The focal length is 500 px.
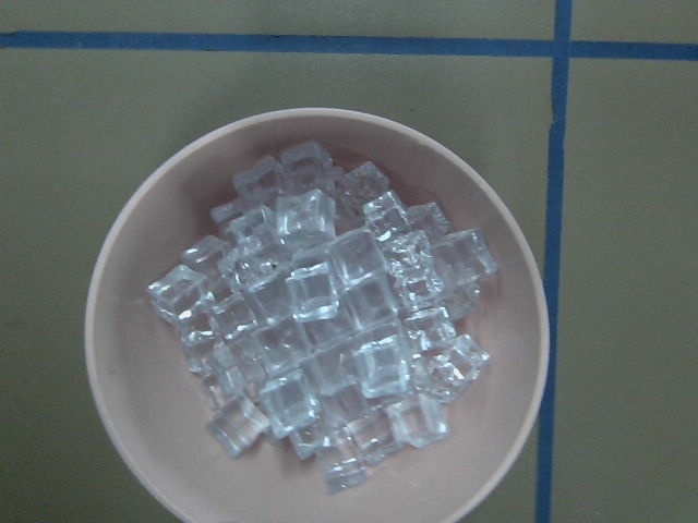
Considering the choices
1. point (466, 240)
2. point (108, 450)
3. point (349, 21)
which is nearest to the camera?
point (466, 240)

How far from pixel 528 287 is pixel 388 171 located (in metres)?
0.089

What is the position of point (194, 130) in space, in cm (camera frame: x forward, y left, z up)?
(30.6, 9.5, 7.9)

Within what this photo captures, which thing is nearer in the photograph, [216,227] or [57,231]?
[216,227]

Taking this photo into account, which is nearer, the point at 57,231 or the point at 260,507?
the point at 260,507

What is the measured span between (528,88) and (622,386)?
196 millimetres

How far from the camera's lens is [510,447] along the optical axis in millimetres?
225

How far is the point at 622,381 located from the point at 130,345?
0.957 ft

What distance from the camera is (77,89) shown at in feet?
0.999

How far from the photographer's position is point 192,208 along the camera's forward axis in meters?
0.257

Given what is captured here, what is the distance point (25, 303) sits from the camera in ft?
1.034

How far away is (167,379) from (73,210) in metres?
0.126

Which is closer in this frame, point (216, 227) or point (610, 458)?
point (216, 227)

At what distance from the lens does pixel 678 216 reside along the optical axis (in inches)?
12.28

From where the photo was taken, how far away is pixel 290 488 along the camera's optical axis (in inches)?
10.65

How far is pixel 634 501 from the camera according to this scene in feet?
1.071

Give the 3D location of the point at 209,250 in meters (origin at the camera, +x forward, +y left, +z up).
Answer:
(0.270, 0.075, 0.005)

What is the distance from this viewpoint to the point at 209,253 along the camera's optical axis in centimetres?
26.9

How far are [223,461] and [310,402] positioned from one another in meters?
0.056

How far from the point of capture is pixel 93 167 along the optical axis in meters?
0.308

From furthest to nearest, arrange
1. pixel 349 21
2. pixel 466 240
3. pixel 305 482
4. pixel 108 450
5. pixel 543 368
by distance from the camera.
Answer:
pixel 108 450 → pixel 349 21 → pixel 305 482 → pixel 466 240 → pixel 543 368

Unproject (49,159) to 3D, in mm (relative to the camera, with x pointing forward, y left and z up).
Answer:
(308, 184, 61)

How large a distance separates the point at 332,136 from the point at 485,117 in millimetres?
119
